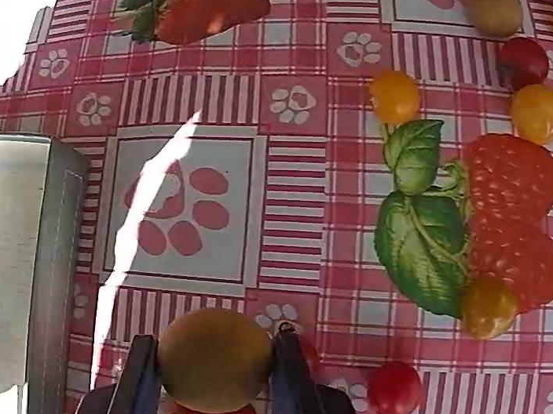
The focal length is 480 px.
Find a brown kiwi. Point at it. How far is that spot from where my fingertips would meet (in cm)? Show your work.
Where the fingertips would meet: at (216, 362), depth ~ 12.9 cm
Brown kiwi: at (214, 361), depth ~ 11.0 cm
Forward = object depth - fingertip depth = 11.0 - 12.9 = -1.9 cm
Right of the fingertips ~ -0.1 cm
Down from the fingertips ~ -0.6 cm
Total distance = sqrt(forward**2 + right**2 + down**2) = sqrt((-1.9)**2 + (-0.1)**2 + (-0.6)**2) = 2.0 cm
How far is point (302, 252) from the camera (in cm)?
19.2
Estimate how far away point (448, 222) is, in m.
0.178
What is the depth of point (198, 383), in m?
0.111
